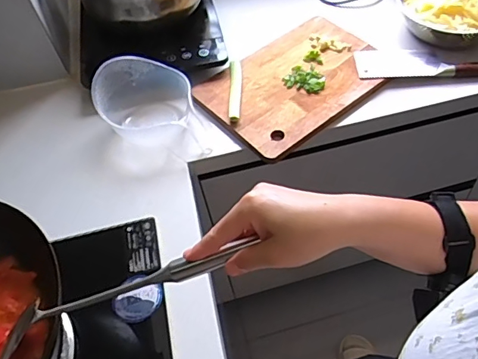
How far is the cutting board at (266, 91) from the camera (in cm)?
89.9
